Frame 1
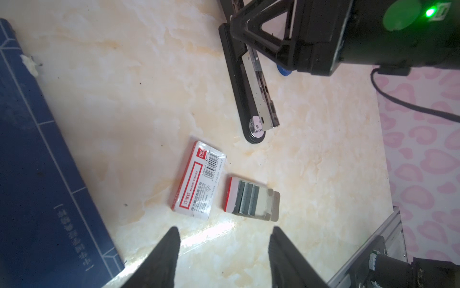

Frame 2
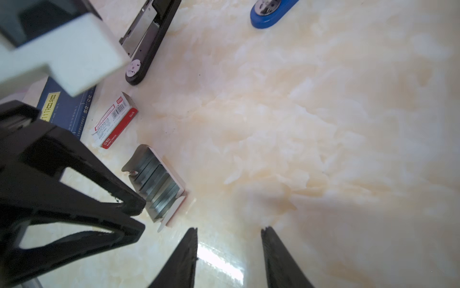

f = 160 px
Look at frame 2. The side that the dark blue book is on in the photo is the left.
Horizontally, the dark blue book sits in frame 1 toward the left.
